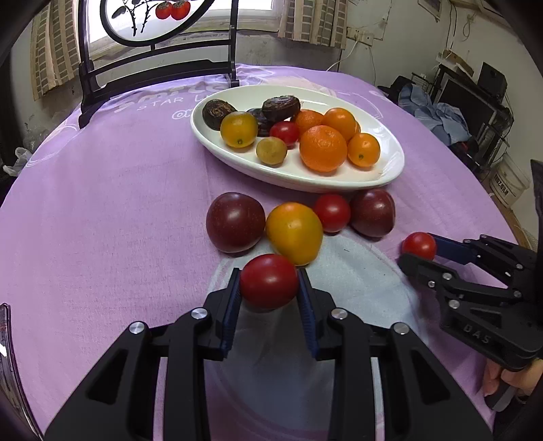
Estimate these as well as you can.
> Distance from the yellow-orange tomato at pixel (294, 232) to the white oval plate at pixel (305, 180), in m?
0.041 m.
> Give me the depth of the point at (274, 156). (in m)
0.177 m.
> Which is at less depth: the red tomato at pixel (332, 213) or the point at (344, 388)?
The point at (344, 388).
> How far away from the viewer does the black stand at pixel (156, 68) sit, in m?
0.308 m.
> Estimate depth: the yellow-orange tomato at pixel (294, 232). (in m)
0.122 m.
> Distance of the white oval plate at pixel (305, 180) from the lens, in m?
0.140 m.
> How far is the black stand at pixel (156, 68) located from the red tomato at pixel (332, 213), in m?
0.466 m.
